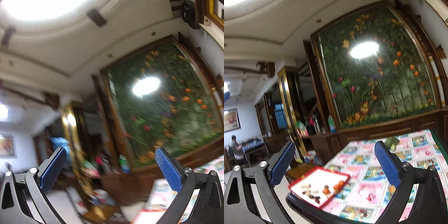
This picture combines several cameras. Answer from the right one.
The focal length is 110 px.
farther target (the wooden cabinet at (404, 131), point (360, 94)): point (360, 94)
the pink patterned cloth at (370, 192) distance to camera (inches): 13
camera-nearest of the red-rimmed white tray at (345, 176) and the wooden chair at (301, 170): red-rimmed white tray
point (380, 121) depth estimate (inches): 62
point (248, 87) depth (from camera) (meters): 3.03
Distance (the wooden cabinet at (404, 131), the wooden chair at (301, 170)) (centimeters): 154
